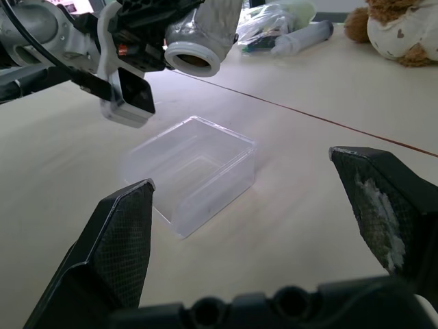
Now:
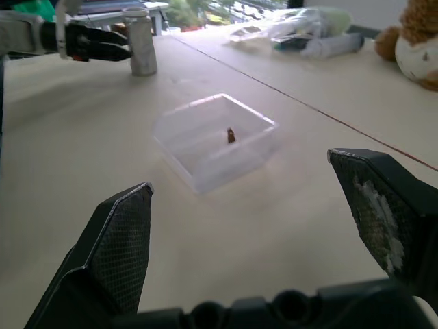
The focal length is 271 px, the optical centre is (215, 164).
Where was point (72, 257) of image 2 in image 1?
on the gripper
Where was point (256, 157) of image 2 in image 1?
[242, 181]
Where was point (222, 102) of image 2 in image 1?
[193, 125]
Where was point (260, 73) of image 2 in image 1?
[232, 81]
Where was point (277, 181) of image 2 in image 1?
[269, 205]
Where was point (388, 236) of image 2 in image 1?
on the gripper
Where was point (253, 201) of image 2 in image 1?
[246, 235]
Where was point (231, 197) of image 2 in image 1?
[221, 235]
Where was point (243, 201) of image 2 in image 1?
[235, 237]
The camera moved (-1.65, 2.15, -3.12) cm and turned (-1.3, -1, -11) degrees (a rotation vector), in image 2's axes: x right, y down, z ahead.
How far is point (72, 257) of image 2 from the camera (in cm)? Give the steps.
In image 1: it moves with the camera, so can't triangulate
Depth by eye ≈ 6.2 cm
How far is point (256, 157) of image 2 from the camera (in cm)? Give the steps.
In image 1: (242, 181)
Lens distortion: small
With the camera's turn undone = (242, 181) rotated by (1.3, 1, 11) degrees = (244, 180)
Parallax in y = 180 - 157 = 23 px
Pixels from centre = 180 - 164 = 16 px
Depth = (focal length * move down - pixels from centre * move ahead) / parallax = (271 * 2.15 - 16 * (-3.12)) / 23 = (582.65 - (-49.92)) / 23 = 632.57 / 23 = 27.5 cm
